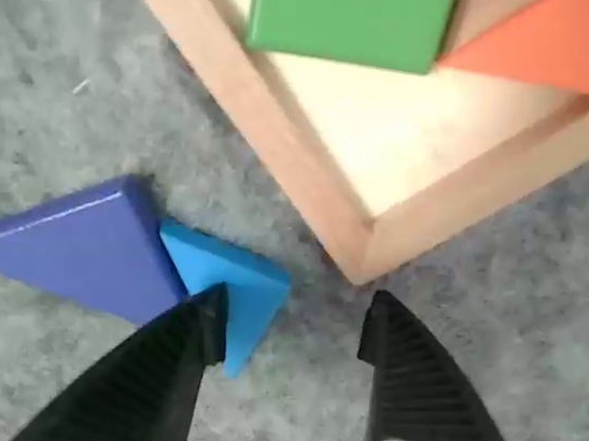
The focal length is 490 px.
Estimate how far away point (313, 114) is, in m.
0.099
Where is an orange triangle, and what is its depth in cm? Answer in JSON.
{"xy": [535, 42], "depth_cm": 8.5}
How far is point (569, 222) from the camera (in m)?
0.113
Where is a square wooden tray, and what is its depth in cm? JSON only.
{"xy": [255, 127], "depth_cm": 9.3}
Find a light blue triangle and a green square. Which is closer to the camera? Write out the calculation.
Light blue triangle: at (228, 276), depth: about 11.5 cm
Green square: at (352, 10), depth: about 8.3 cm
Depths: 8.3 < 11.5
Answer: green square
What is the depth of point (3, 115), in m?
0.104
